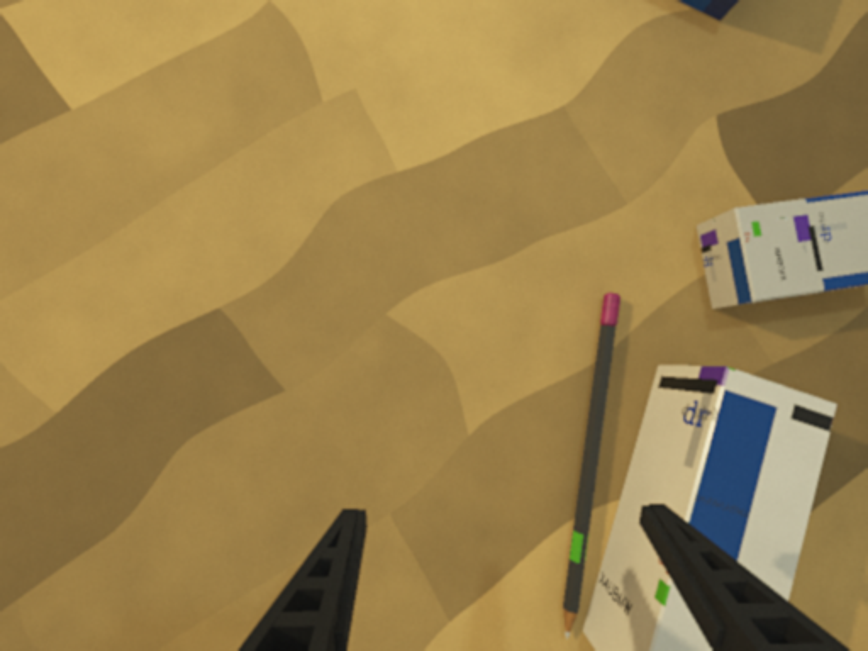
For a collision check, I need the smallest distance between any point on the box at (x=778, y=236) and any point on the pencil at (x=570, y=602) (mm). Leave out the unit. 44
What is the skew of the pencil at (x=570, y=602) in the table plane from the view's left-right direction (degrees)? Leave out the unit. 81
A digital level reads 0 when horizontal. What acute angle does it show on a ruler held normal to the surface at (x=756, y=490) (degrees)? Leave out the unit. 90
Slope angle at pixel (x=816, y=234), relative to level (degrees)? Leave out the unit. 0
